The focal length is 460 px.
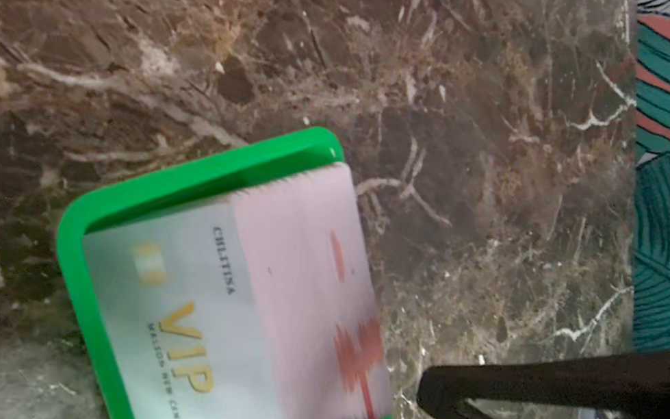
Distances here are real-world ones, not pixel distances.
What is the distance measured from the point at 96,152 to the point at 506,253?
0.281 meters

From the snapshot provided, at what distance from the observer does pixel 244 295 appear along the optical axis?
0.401 feet

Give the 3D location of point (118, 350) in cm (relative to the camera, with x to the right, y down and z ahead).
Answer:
(-6.4, 3.9, 12.4)

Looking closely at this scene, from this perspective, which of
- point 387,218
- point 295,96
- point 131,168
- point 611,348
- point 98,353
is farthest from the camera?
point 611,348

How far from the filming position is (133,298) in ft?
0.400

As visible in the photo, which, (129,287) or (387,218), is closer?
(129,287)

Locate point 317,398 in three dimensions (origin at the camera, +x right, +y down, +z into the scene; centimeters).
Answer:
(-0.6, 5.4, 14.0)

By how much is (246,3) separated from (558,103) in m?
0.300

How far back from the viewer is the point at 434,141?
276mm

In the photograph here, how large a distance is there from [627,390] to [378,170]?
12.7cm

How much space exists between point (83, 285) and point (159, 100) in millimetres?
76

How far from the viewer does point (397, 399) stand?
0.247m

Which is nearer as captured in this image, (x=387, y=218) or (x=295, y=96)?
(x=295, y=96)

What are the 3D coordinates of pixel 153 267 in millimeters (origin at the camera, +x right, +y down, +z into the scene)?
(-51, 15, 121)

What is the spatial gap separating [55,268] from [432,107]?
0.212 metres

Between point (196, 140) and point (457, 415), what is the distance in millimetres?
131

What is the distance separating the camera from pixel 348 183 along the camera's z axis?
153 millimetres

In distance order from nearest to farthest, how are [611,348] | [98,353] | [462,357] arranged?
[98,353]
[462,357]
[611,348]

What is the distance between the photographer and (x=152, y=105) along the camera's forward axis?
0.487ft

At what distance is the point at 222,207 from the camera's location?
118 mm

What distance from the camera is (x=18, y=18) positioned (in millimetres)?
118

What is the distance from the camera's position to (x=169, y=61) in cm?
15.4

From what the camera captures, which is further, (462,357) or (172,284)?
(462,357)
